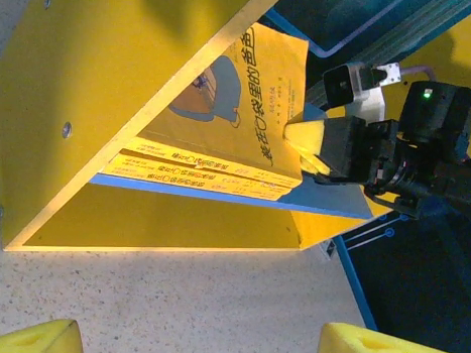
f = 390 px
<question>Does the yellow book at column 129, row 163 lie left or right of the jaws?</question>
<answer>Left</answer>
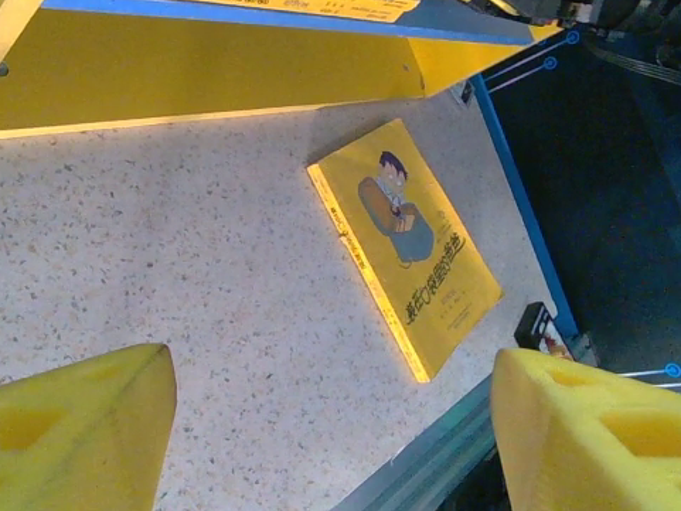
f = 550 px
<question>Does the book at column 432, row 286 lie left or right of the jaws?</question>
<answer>Right</answer>
